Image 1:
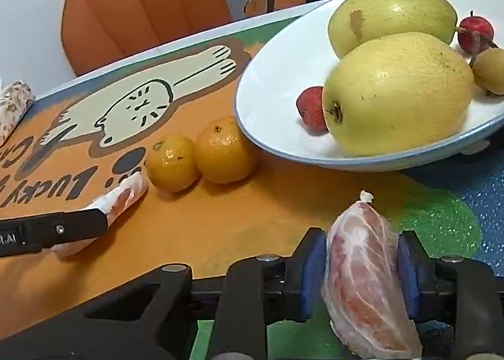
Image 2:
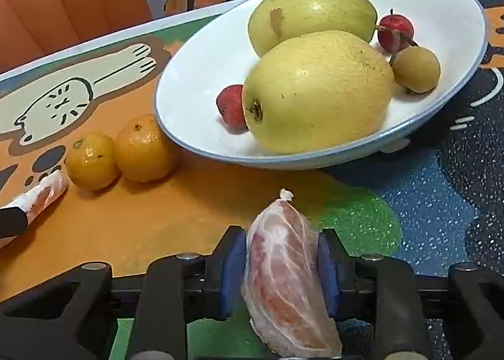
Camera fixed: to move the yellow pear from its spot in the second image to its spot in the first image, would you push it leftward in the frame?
no
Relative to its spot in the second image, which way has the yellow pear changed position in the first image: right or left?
right
